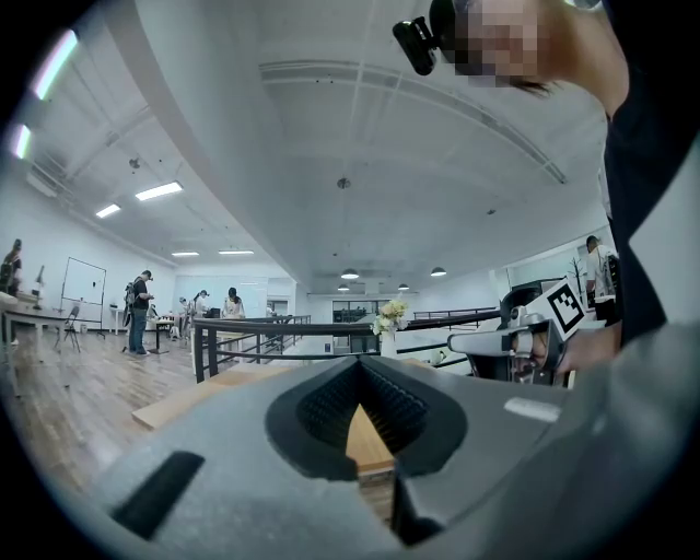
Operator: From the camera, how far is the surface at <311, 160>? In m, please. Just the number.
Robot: 2.38
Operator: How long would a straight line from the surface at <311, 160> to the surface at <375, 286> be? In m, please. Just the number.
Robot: 5.37
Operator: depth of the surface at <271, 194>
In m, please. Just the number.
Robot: 2.13
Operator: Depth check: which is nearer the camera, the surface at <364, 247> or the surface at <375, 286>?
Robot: surface at <364, 247>
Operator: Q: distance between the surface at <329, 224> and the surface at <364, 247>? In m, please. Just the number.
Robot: 1.40
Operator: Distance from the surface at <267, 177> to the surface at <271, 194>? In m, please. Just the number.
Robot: 0.28
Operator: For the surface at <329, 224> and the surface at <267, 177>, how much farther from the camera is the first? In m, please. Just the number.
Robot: 2.07
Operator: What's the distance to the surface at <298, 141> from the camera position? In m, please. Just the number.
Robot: 2.04
